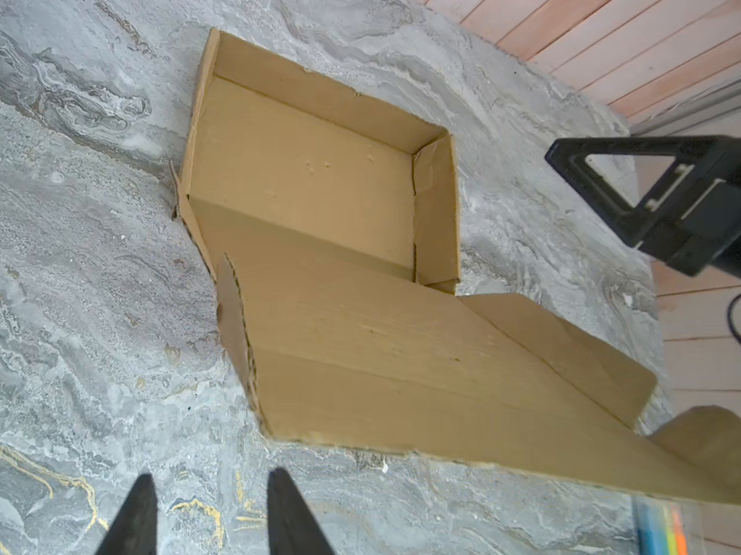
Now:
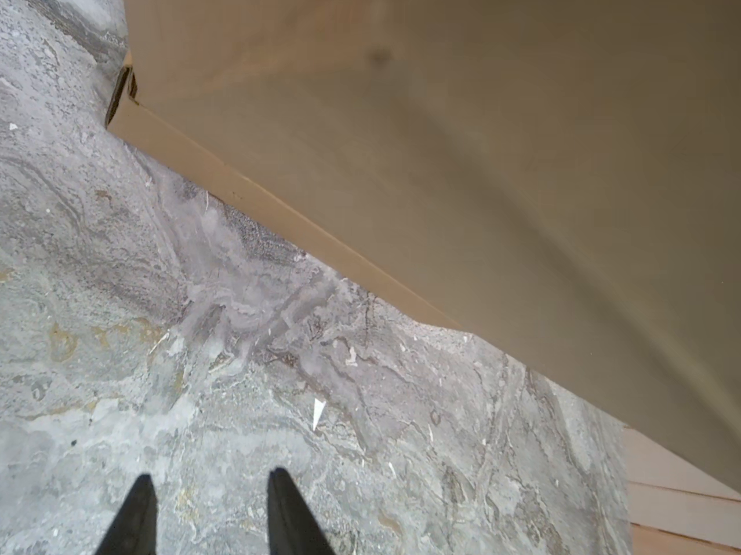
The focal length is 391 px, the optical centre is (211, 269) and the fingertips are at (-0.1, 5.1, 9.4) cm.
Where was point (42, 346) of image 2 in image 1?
[162, 358]
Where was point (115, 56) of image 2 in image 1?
[169, 171]
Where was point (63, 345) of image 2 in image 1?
[173, 355]
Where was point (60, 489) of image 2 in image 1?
[186, 434]
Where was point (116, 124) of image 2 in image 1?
[178, 219]
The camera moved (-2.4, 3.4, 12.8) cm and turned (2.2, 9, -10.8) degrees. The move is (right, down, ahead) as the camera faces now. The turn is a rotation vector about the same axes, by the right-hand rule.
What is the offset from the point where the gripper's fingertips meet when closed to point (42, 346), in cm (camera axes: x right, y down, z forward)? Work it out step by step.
Same point in image 1: (162, 358)
Lens distortion: small, but non-square pixels can throw off triangulation
Depth by eye ≈ 18.3 cm
Right of the camera ≈ -7.9 cm
Down from the camera ≈ 3.3 cm
From the fingertips = (right, down, depth) - fingertips = (-7.9, 3.3, 18.3) - (-0.1, 5.1, 9.4) = (-7.8, -1.8, 8.9) cm
Between the fingers? no
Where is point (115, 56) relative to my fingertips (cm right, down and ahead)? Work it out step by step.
Same point in image 1: (169, 171)
Lens distortion: small
With the camera's turn undone = (169, 171) rotated by (-2.2, -9, 10.8) degrees = (125, 172)
Parallax in y = 172 - 56 = 116 px
Pixels from centre = 172 - 269 = -97 px
Depth = (focal length · move down - pixels from centre · move ahead) / parallax = (391 · 3.4 - (-97) · 12.8) / 116 = (1329.4 - (-1241.6)) / 116 = 2571 / 116 = 22.2 cm
Right of the camera ≈ -5.4 cm
Down from the camera ≈ -11.4 cm
From the fingertips = (right, down, depth) - fingertips = (-5.4, -11.4, 22.2) - (-0.1, 5.1, 9.4) = (-5.3, -16.5, 12.8) cm
Between the fingers? no
